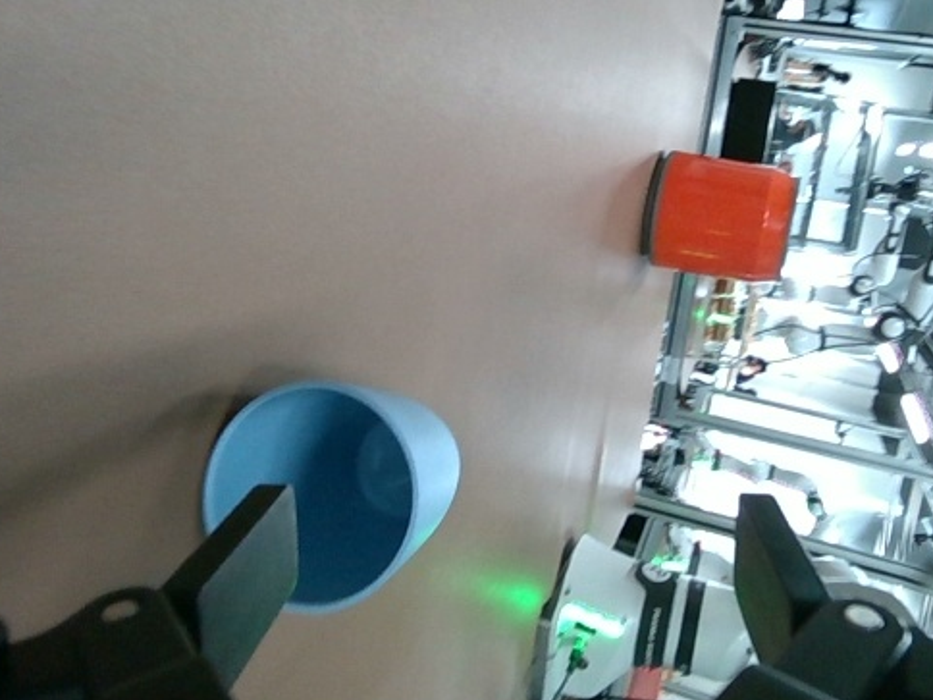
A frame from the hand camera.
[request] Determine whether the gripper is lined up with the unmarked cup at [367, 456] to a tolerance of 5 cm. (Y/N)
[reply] N.
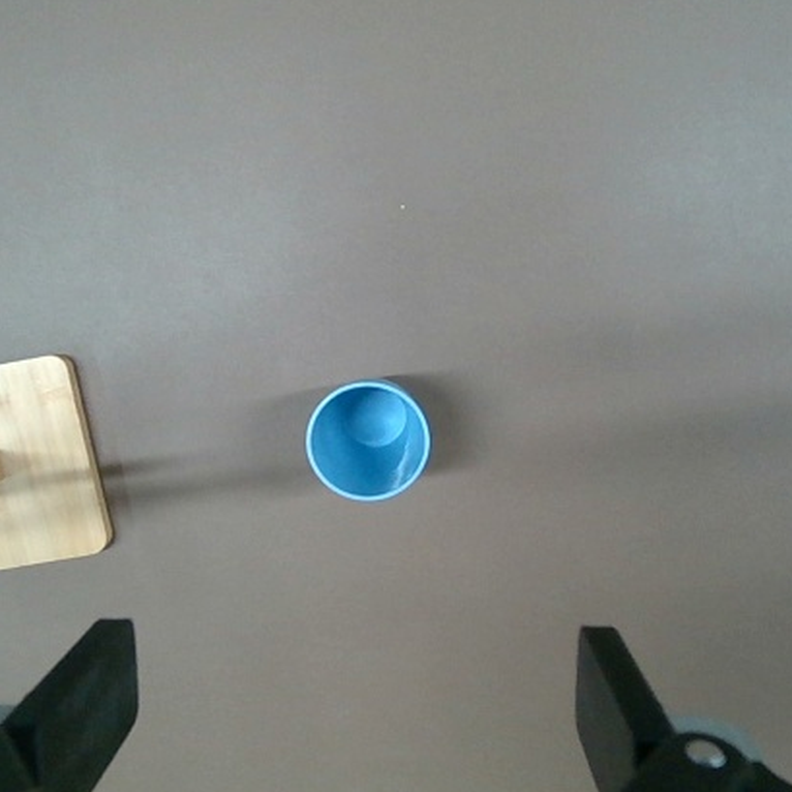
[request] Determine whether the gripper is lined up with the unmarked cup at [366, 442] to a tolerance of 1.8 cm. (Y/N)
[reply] N.
